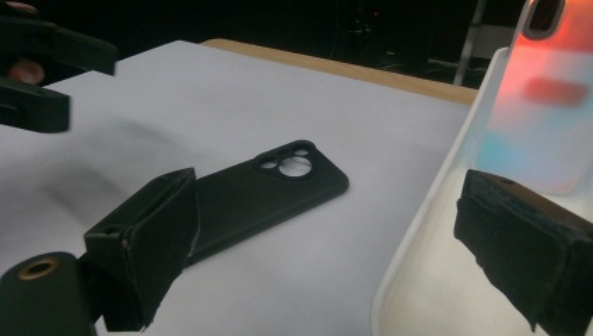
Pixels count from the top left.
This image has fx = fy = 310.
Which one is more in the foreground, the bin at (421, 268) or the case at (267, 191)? The bin
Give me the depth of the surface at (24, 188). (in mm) 281 mm
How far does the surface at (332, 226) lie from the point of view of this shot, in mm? 230 mm
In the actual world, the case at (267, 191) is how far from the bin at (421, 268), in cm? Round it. 13 cm
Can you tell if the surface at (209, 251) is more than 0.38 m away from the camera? No
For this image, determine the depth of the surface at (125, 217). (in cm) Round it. 7 cm
